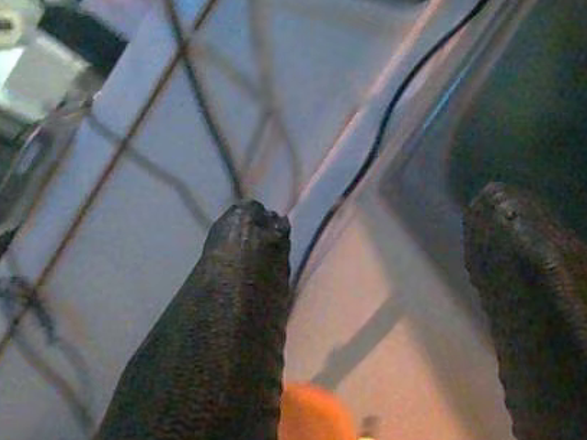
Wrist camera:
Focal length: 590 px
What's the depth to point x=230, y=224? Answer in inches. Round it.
About 4 inches from the camera.
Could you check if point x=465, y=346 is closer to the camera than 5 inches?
no
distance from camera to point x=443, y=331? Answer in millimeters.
Close to 292 millimeters.
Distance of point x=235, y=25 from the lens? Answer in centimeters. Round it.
About 48 centimeters from the camera.
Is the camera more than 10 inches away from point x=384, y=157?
yes
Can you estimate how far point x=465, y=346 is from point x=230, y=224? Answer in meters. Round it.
Looks like 0.21 meters.
